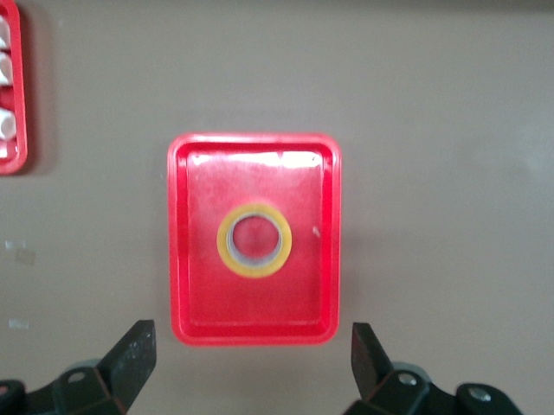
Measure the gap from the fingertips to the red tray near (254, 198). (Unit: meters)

Approximately 0.386 meters.

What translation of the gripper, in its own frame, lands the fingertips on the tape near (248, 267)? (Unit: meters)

0.031 meters to the left, 0.066 meters down, 0.331 meters forward.

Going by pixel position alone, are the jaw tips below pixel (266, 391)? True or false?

False.

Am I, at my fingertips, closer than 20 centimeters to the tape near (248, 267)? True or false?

False

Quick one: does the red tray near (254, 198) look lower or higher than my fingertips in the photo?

Higher.

